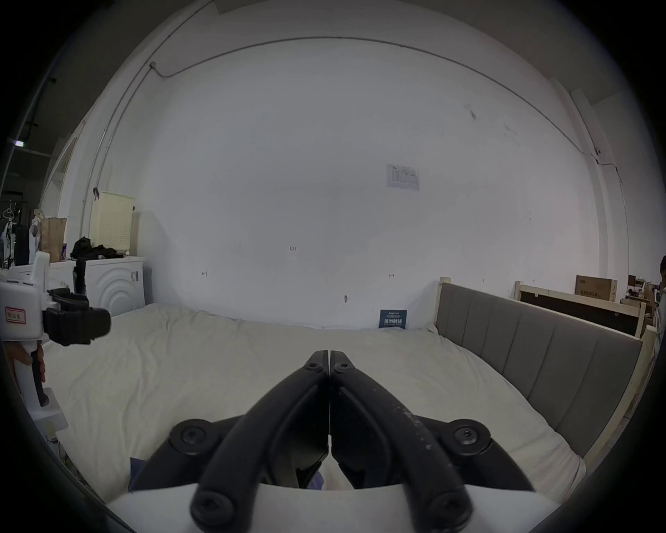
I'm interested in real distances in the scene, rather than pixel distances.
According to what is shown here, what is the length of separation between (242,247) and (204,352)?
2.307 feet

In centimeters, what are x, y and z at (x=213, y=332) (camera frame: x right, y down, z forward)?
(-60.5, 32.9, 84.8)

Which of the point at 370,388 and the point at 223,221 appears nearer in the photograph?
the point at 370,388

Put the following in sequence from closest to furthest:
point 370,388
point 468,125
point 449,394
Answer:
1. point 370,388
2. point 449,394
3. point 468,125

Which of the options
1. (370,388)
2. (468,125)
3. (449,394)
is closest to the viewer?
(370,388)

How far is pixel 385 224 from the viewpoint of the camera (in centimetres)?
115.8

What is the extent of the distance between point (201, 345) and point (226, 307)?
52.2 cm

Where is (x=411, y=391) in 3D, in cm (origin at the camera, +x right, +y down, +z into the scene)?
(25.3, 39.7, 52.0)

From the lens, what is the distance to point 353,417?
6.4cm

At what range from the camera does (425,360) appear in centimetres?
70.6

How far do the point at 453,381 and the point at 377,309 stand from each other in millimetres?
680

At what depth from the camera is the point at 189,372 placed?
0.493m

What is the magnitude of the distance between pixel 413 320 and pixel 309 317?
66.8 cm

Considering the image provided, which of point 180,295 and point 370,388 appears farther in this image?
point 180,295

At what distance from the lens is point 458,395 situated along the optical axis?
17.84 inches

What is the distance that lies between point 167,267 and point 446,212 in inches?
82.07

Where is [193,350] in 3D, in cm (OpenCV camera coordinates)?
(-57.7, 34.4, 63.3)

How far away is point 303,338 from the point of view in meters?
0.940

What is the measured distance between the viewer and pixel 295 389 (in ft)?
0.230

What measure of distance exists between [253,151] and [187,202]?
62.1 cm

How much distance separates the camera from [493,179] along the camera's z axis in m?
1.125

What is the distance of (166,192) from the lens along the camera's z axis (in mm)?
1155

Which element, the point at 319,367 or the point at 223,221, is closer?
the point at 319,367
